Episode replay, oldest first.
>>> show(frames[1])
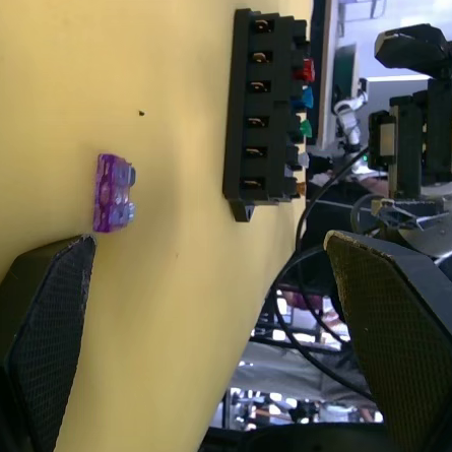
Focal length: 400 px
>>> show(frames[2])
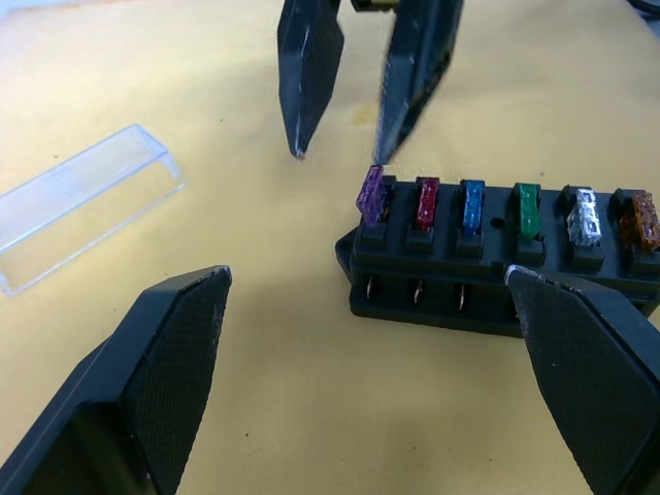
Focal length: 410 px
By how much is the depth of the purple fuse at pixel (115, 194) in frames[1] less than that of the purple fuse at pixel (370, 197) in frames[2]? 33 millimetres
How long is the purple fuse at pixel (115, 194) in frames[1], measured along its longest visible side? About 19 millimetres
